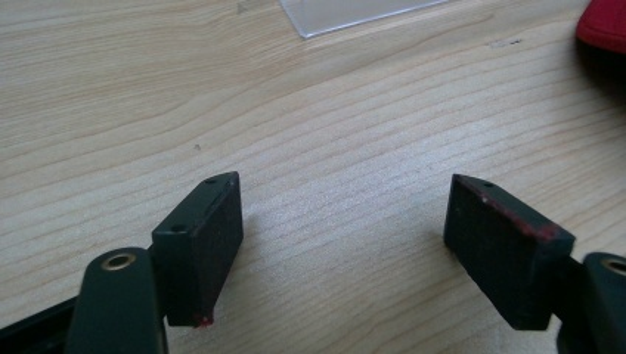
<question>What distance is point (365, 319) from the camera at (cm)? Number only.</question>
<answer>9.3</answer>
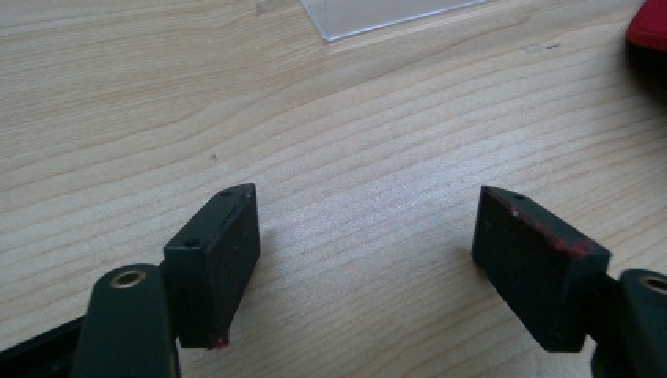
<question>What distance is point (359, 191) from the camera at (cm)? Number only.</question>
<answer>11.6</answer>
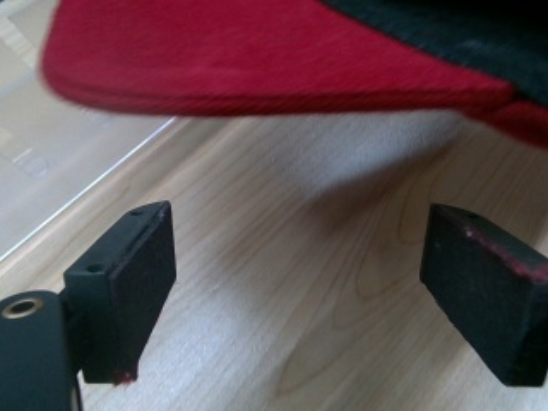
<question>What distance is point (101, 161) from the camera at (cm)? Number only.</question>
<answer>19.9</answer>
